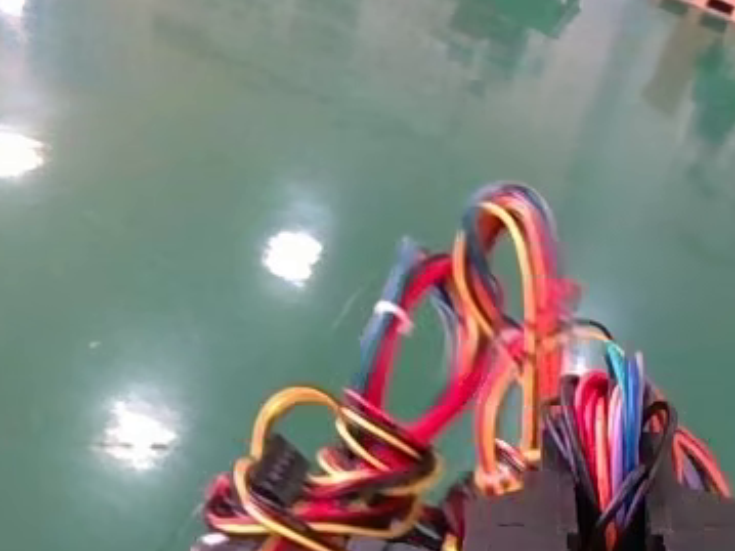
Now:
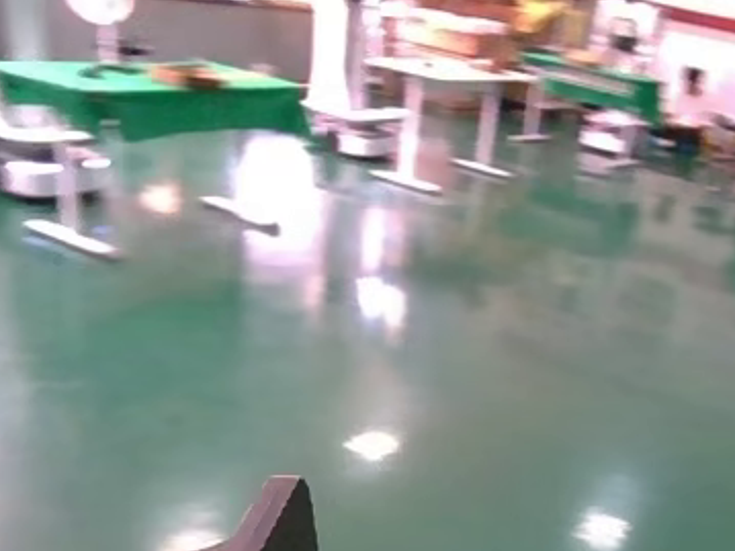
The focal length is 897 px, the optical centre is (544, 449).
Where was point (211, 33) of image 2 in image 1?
out of view
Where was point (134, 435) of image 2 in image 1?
out of view
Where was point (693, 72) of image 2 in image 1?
out of view
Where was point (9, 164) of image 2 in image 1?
out of view
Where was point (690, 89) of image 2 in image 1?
out of view
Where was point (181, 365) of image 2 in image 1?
out of view
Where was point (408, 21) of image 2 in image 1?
out of view
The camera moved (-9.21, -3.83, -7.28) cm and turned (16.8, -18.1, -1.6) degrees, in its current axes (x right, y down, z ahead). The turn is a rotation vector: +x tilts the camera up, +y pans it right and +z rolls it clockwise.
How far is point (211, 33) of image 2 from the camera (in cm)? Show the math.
In image 1: out of view, so can't triangulate
Depth ≈ 444.3 cm
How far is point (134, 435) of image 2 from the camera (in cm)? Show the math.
In image 1: out of view, so can't triangulate
Depth ≈ 215.2 cm
